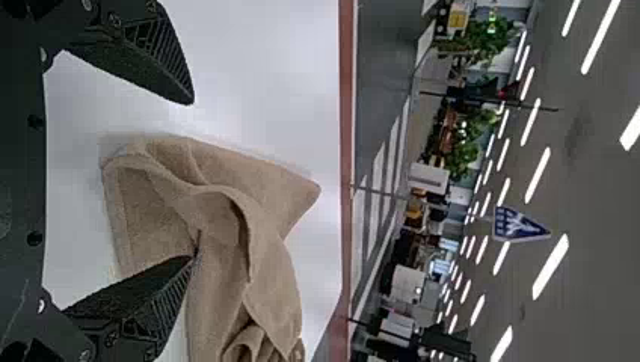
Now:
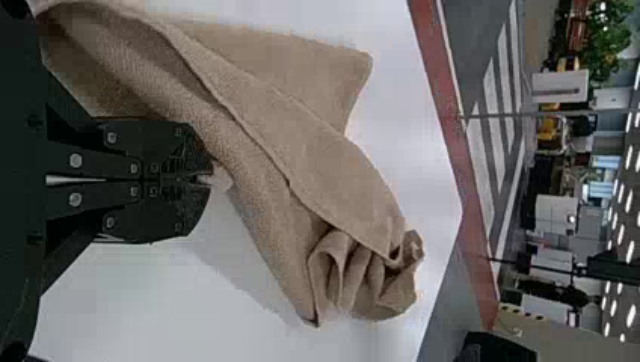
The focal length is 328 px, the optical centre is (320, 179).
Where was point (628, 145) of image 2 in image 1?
[464, 235]
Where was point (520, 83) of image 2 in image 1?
[400, 169]
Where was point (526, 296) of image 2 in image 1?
[371, 358]
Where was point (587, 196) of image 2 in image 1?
[432, 271]
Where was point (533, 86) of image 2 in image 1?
[410, 172]
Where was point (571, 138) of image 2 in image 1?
[429, 220]
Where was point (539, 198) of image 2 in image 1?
[398, 268]
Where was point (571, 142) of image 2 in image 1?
[429, 224]
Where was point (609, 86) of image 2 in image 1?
[459, 186]
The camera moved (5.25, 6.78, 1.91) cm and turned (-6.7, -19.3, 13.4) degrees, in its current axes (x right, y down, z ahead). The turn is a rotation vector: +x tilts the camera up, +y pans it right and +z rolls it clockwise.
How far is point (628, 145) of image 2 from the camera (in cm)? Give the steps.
Match in image 1: (464, 235)
Lens distortion: small
With the camera's turn undone = (464, 235) rotated by (6.7, 19.3, -13.4) degrees = (630, 147)
Parallax in x = 630 - 628 = 2 px, too small to triangulate
Estimated depth ≈ 761.0 cm
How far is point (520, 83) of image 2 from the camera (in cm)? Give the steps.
Match in image 1: (400, 169)
Lens distortion: small
With the camera's turn undone = (400, 169) rotated by (6.7, 19.3, -13.4) degrees = (524, 90)
Parallax in y = 90 - 83 = 7 px, too small to triangulate
Estimated depth ≈ 608.3 cm
